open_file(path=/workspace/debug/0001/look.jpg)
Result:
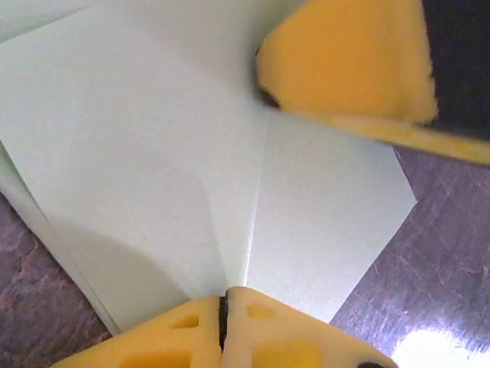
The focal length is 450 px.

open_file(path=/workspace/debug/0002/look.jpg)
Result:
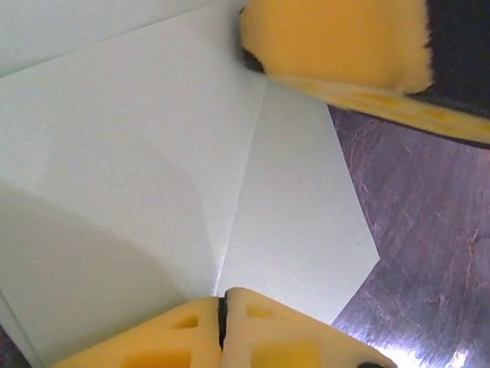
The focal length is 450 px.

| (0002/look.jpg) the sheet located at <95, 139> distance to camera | 8 centimeters. |
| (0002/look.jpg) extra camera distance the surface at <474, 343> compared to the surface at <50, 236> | 13 centimeters. |
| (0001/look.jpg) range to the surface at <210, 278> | 10 centimeters. |
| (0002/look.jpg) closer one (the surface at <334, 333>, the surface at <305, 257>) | The surface at <334, 333>. |
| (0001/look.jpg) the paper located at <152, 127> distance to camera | 9 centimeters. |
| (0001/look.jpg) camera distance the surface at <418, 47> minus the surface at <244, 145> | -3 centimeters. |
